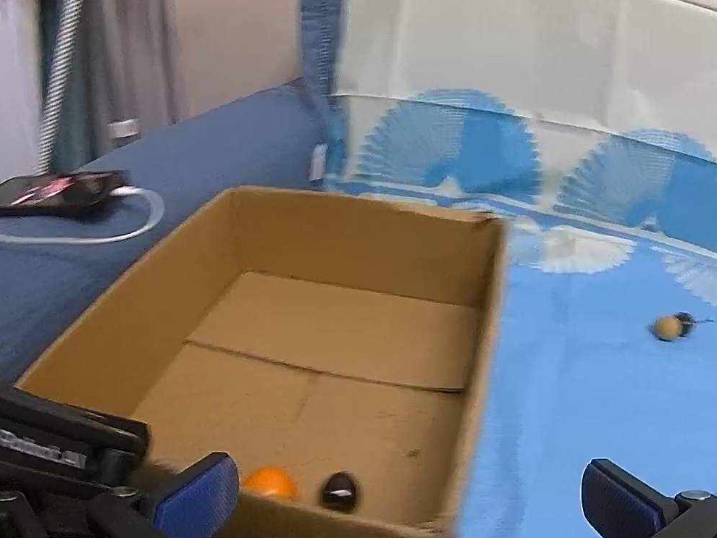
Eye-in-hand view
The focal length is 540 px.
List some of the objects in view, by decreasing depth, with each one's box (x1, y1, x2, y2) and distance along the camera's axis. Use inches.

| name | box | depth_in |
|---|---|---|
| dark purple fruit | [320, 471, 358, 513] | 13.3 |
| orange fruit | [241, 466, 298, 500] | 12.7 |

